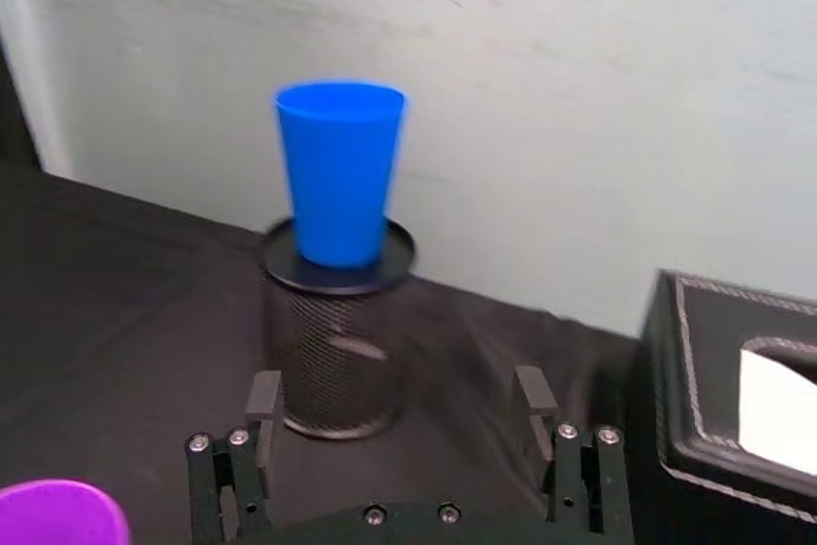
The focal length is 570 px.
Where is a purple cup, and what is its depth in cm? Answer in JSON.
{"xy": [43, 512], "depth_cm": 18.6}
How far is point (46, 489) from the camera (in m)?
0.18
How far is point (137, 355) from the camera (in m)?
0.36
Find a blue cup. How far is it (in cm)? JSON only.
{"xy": [339, 127], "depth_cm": 24.1}
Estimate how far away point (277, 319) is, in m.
0.29
